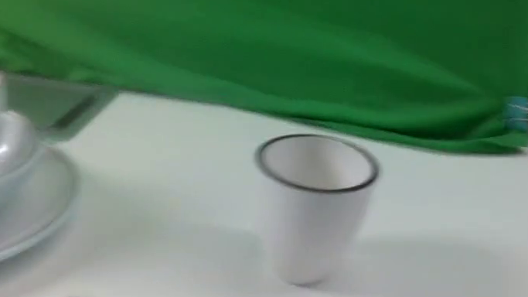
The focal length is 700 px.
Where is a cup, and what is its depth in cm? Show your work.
Position in the image: (320, 172)
Edge pixels: (315, 134), (326, 276)
Size in pixels = √((326 - 315)² + (276 - 134)²) = 142 px
Real size ≈ 9.0 cm
Distance = focal length × real size / size in pixels = 700 × 9.0 / 142 = 44.4 cm
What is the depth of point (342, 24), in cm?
64.7
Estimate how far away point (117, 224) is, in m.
0.473
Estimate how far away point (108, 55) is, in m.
0.667
